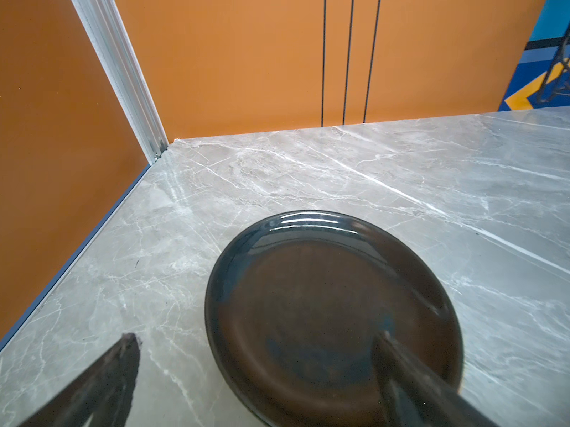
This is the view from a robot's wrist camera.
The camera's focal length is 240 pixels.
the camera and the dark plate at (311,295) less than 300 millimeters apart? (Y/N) Y
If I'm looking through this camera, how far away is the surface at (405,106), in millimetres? ~433 millimeters
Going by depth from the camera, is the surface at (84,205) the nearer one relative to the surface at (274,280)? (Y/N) N
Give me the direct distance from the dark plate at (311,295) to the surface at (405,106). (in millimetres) ~390 millimeters
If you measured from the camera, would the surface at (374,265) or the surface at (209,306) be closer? the surface at (209,306)
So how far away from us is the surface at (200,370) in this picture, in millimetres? ~167 millimeters
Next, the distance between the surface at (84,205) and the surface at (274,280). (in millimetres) ~312 millimeters
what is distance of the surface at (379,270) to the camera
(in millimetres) ~186 millimeters
